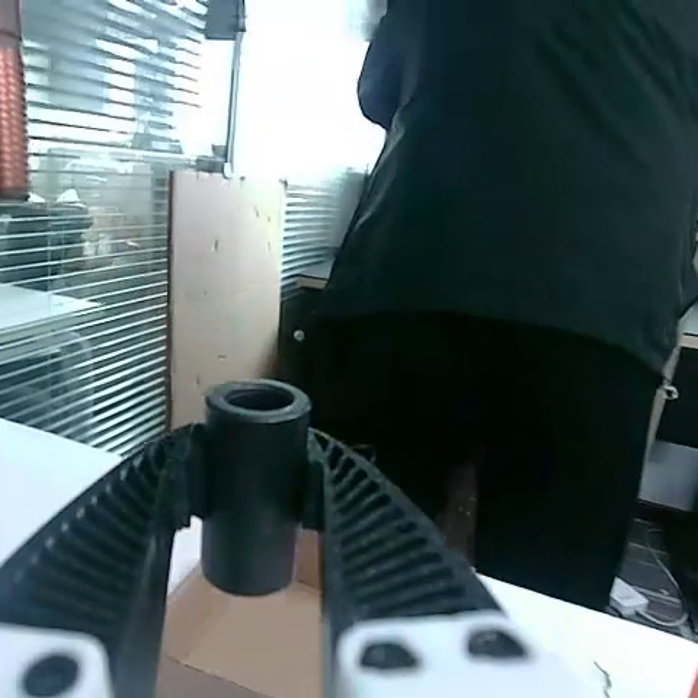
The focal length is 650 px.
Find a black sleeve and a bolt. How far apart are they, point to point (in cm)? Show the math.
Black sleeve: pixel (256, 496), depth: about 13.3 cm
Bolt: pixel (0, 95), depth: about 12.7 cm
Offset in the image plane: about 9.3 cm
Depth offset = 13.3 - 12.7 = 0.6 cm
Straight-line distance = sqrt(offset in the image plane^2 + depth offset^2) = sqrt(9.3^2 + 0.6^2) = 9.3 cm
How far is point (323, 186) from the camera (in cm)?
171.7
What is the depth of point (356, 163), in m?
1.886
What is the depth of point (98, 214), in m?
1.052
